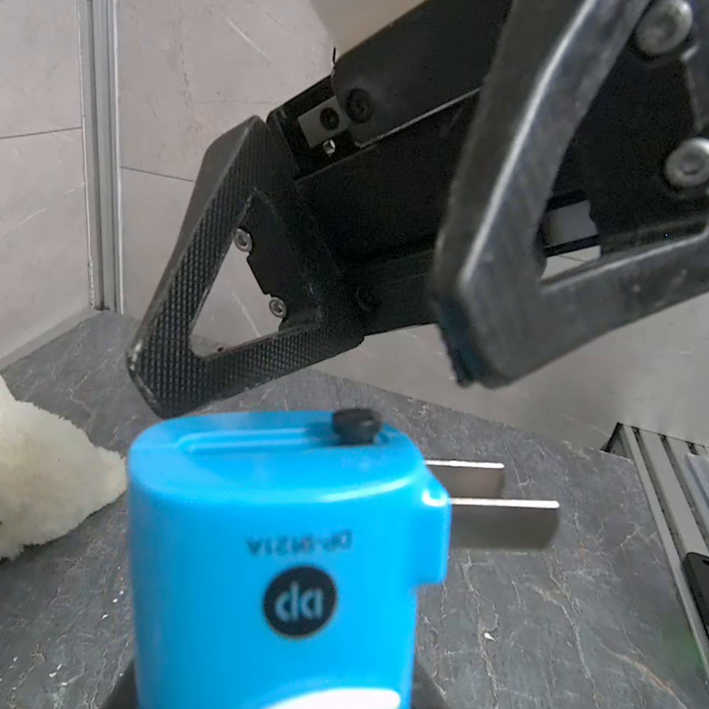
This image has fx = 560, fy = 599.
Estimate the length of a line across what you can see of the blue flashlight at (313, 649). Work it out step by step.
Physical span ≈ 3.3 cm
Edges: (136, 653), (413, 648)
Apparent span = √((413 − 136)² + (653 − 648)²) = 277 px
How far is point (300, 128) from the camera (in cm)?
14.5
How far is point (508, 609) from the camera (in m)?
0.44
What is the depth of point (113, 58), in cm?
74.2
